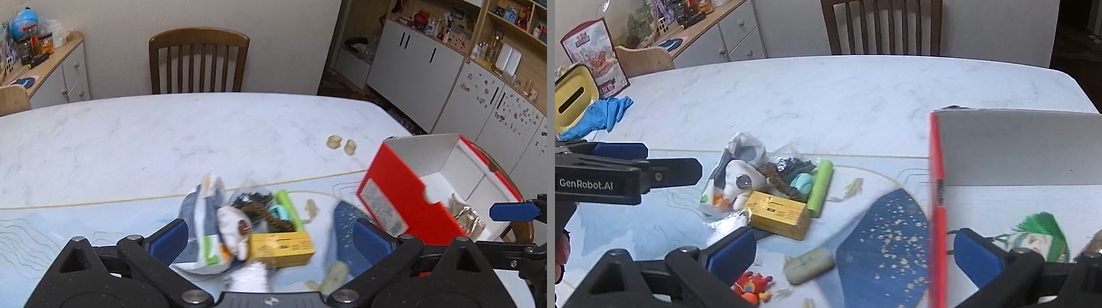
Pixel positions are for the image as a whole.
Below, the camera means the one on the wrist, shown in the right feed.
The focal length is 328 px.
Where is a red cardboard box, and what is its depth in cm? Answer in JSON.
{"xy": [936, 205], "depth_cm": 24.9}
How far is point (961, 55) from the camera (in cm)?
129.5
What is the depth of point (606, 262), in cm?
6.8
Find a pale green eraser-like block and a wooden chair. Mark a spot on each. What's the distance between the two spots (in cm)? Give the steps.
Pale green eraser-like block: at (809, 264), depth ≈ 31.0 cm
Wooden chair: at (880, 16), depth ≈ 119.7 cm
Difference across the image ≈ 66.7 cm
Depth difference = 119.7 − 31.0 = 88.7 cm
Total distance = √(difference across the image² + depth difference²) = √(66.7² + 88.7²) = 111.0 cm
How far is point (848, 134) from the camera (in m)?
0.478
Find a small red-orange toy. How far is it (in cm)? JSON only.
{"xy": [751, 287], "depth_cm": 29.5}
